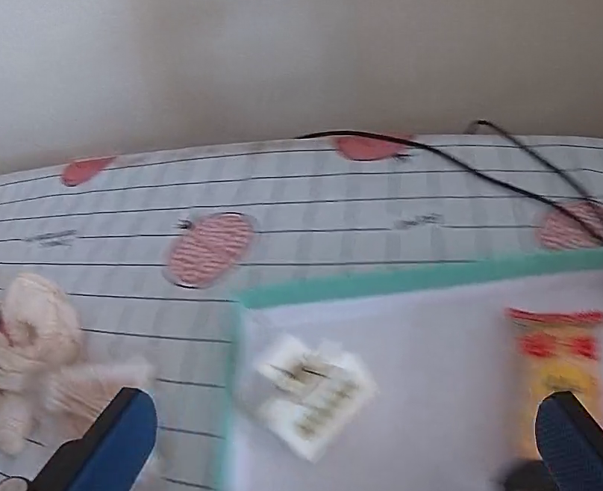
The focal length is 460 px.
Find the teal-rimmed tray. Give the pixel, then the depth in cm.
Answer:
[430, 271], 23.6 cm

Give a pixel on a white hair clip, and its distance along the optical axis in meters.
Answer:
(315, 394), 0.183 meters

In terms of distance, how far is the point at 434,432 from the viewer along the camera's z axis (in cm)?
20.0

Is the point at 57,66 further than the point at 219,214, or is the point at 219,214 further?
the point at 57,66

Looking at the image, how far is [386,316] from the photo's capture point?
0.814 feet

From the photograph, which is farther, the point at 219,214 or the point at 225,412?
the point at 219,214

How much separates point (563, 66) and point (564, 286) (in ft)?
0.781

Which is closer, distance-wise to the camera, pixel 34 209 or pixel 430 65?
pixel 430 65

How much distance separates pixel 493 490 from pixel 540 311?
10.3cm

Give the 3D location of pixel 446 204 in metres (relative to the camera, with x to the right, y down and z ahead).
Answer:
(0.099, -0.029, 0.305)

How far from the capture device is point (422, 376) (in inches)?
8.72

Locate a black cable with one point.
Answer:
(546, 164)

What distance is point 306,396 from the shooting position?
0.184m

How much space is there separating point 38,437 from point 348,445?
0.197 meters

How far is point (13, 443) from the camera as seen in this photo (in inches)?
9.17

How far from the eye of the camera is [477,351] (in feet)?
0.730

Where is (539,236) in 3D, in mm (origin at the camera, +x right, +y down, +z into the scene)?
(154, -7, 270)

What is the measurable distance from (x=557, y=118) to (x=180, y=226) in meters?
0.357

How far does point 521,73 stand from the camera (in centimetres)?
36.4

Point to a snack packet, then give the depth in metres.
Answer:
(557,350), 0.188 metres

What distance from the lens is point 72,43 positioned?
424 mm
